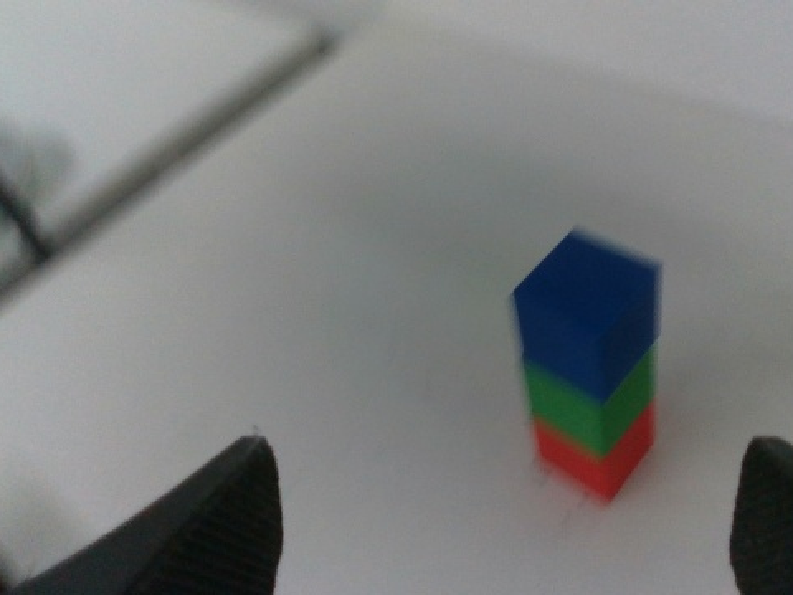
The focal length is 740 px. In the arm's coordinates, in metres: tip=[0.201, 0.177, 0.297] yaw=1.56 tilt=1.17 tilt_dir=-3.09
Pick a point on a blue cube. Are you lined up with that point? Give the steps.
Blue cube: at (588, 311)
Going straight down, the gripper lands: below the picture
Gap right in the picture ≈ 0.030 m
Gap up in the picture ≈ 0.173 m
Picture right, in the arm's axes = (cos(yaw), sin(yaw)) = (cos(1.56), sin(1.56)) = (0.011, 1.000)
Picture up, in the arm's axes = (-sin(yaw), cos(yaw)) = (-1.000, 0.011)
Move = gap right × picture right + gap up × picture up = 0.030 × (0.011, 1.000) + 0.173 × (-1.000, 0.011) = (-0.173, 0.032) m
New position = tip + move = (0.201, 0.177) + (-0.173, 0.032) = (0.028, 0.209) m
Length of the move = √((-0.173)² + 0.032²) = 0.176 m
Lined up (within 0.02 m)? 0.176 ≥ 0.02, so no
